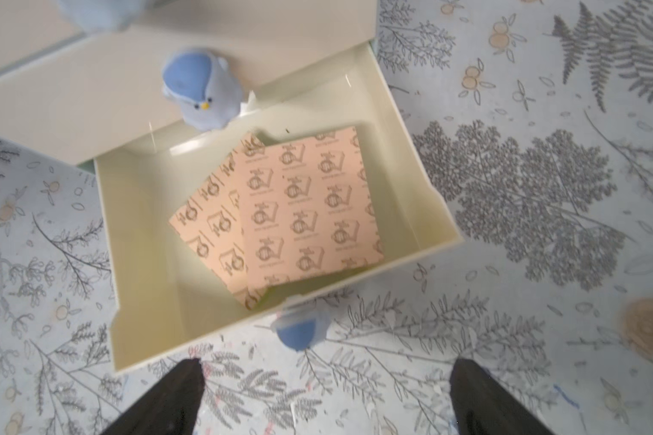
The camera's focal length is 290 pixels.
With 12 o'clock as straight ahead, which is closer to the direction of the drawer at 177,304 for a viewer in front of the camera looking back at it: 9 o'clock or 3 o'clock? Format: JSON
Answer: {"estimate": "3 o'clock"}
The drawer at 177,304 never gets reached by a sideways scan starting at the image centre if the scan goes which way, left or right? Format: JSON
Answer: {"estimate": "right"}
